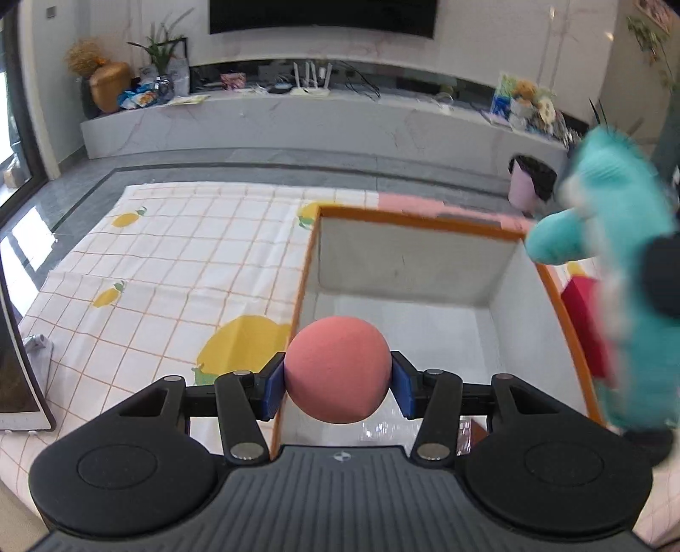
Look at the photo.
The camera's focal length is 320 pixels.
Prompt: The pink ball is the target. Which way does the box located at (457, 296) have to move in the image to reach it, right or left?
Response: left

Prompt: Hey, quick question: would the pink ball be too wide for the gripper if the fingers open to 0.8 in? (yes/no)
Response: yes

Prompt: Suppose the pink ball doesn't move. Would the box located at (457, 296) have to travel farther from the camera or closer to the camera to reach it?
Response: closer

